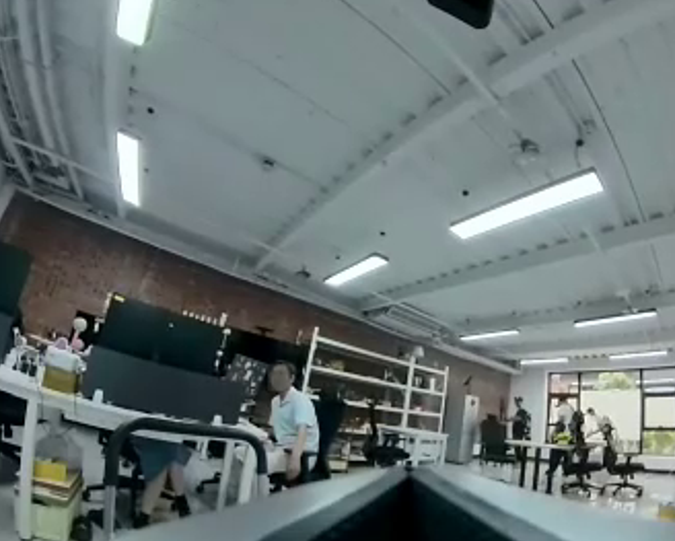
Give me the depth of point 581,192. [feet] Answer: 4.9 feet
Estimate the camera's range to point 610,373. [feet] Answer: 11.0 feet
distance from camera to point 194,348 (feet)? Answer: 5.2 feet
